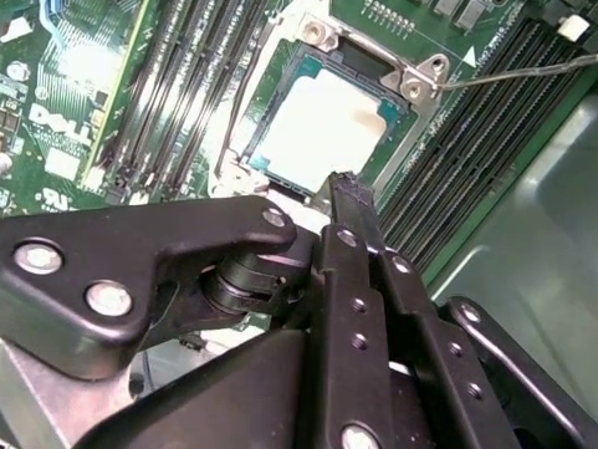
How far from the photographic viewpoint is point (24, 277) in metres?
0.067

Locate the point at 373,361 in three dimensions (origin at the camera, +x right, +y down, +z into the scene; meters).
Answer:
(0.013, 0.023, 0.082)

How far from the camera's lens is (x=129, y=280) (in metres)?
0.077

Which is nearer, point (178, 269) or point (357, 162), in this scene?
point (178, 269)

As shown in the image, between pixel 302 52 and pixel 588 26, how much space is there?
104 mm

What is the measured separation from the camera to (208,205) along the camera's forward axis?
0.107m

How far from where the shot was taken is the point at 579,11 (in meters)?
0.186

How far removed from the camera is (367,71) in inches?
7.83

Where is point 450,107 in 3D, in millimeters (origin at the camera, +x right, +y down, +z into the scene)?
(64, -50, 208)

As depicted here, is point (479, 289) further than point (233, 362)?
Yes

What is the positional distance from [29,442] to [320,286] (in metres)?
0.056

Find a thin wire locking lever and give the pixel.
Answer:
(520, 70)

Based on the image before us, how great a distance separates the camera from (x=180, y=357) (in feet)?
0.972

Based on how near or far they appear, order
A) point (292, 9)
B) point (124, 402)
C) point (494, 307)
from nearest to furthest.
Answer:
point (124, 402)
point (292, 9)
point (494, 307)

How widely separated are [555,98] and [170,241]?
181 millimetres

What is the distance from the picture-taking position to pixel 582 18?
18.6 cm

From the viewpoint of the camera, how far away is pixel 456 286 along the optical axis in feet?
0.783

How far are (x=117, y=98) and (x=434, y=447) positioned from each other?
0.513 ft
